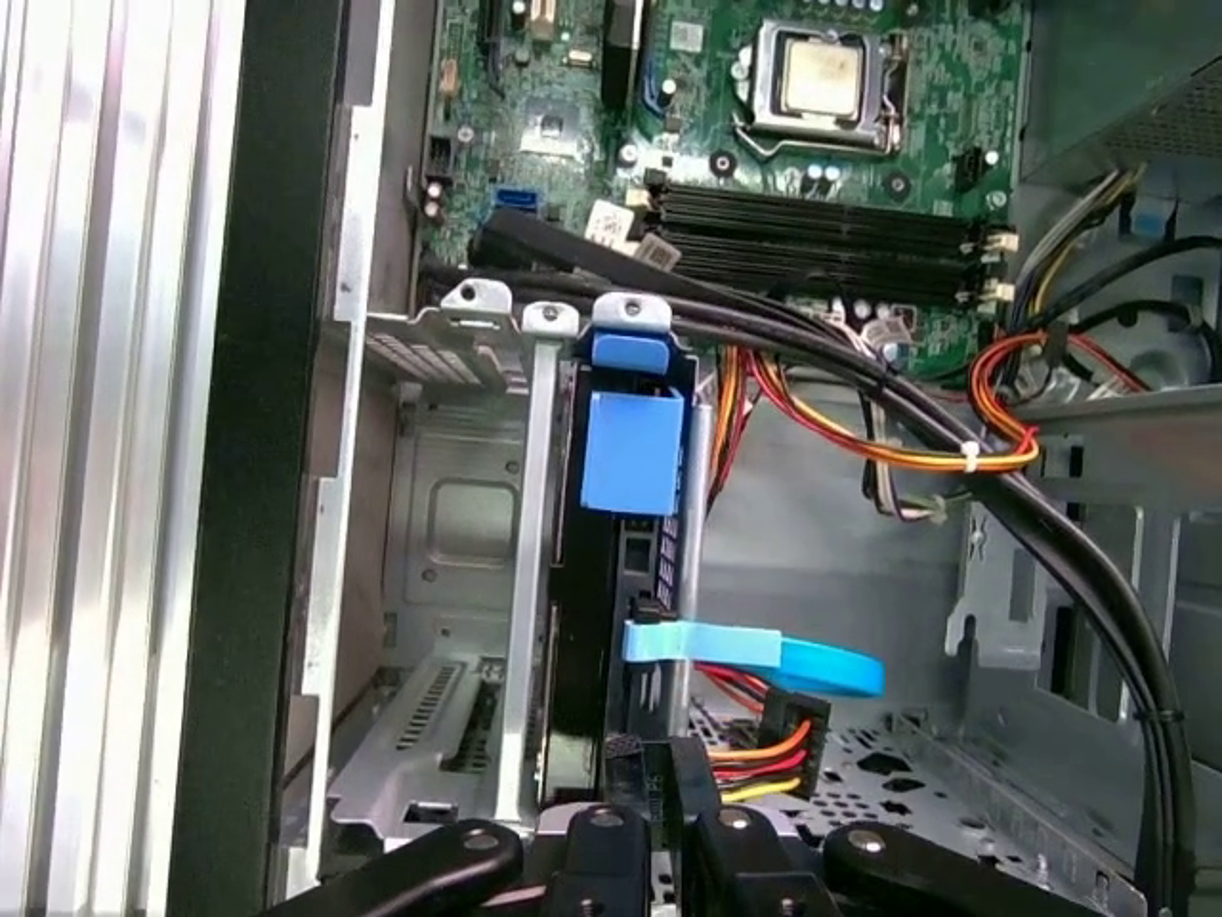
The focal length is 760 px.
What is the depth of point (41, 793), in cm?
30.6
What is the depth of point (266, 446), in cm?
14.5
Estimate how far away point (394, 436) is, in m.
0.31
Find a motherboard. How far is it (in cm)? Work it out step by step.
Pixel: (684, 119)
Edge pixels: (430, 135), (1009, 192)
Size in pixels = √((1009 − 430)² + (192 − 135)²) = 582 px
Actual size ≈ 24.3 cm
Distance = focal length × actual size / size in pixels = 760 × 24.3 / 582 = 31.7 cm
